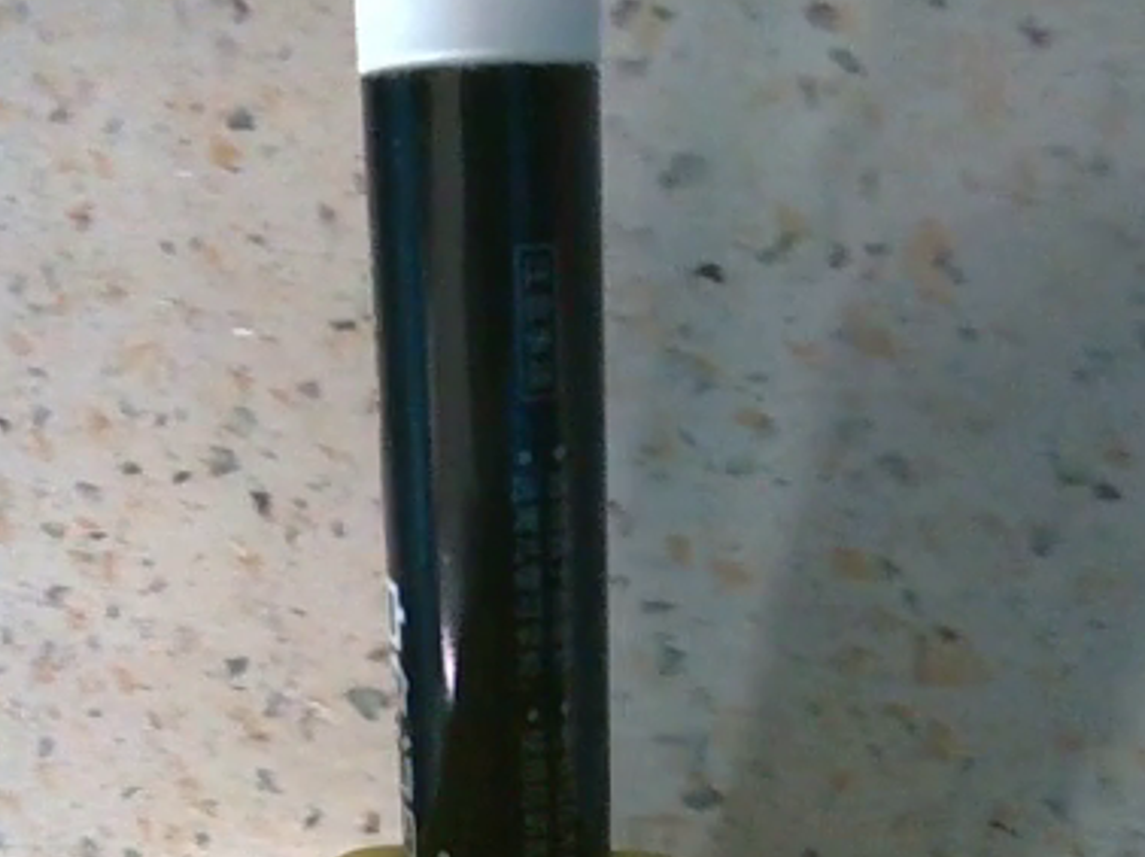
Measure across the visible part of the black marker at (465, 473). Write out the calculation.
Real size ≈ 1.4 cm
Edge pixels: (384, 474), (602, 472)
Size in pixels = sqrt((602 - 384)^2 + (474 - 472)^2) = 218 px
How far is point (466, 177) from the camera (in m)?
0.070
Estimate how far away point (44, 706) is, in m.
0.127
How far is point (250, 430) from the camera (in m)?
0.113
